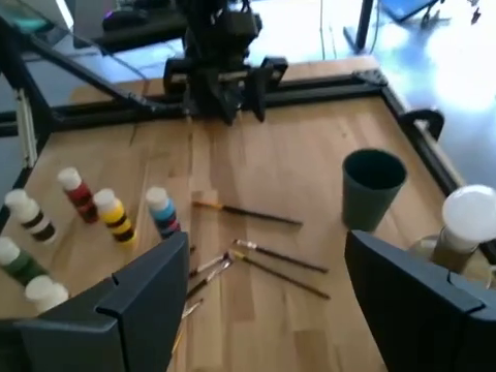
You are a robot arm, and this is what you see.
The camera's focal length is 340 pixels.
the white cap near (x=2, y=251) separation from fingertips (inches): 16.7
